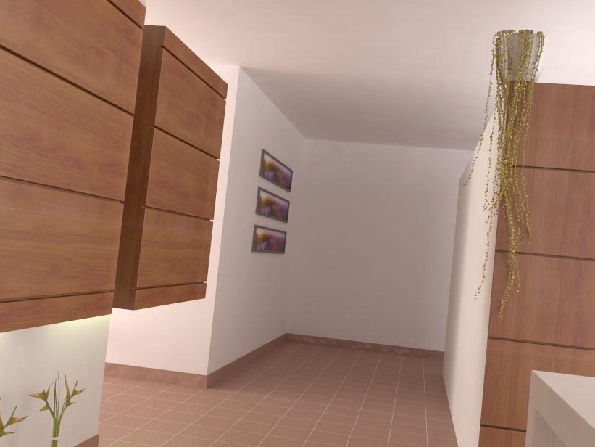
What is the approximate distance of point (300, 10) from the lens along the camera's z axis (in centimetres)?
373

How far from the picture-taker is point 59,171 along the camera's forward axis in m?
2.06

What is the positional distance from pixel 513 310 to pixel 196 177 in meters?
1.66

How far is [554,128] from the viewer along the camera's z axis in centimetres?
293

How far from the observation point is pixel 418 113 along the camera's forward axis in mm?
5983

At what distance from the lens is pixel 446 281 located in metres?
7.56

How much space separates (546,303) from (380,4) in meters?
1.82

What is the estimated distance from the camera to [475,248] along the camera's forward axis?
3977 millimetres

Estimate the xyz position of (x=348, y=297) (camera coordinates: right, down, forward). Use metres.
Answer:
(0.62, 0.90, 7.76)

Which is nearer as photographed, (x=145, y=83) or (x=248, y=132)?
(x=145, y=83)

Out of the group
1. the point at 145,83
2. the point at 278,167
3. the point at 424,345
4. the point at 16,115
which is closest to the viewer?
the point at 16,115

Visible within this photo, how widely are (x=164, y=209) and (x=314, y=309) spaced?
201 inches

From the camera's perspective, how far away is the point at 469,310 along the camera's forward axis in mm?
3996

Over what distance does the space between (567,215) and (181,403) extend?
2822mm

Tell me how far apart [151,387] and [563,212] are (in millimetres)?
3229

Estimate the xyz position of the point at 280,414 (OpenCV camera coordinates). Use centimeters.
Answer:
(-11, 129, 435)

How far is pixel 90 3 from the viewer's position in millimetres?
2146

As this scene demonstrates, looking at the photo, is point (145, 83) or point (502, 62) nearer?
point (145, 83)

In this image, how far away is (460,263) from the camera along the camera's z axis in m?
5.27

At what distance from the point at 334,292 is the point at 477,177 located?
3716mm

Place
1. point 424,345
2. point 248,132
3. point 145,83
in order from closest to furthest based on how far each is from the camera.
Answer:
point 145,83 → point 248,132 → point 424,345

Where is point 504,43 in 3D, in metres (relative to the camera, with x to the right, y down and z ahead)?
(0.96, -0.84, 2.96)

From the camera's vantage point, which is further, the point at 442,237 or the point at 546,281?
the point at 442,237
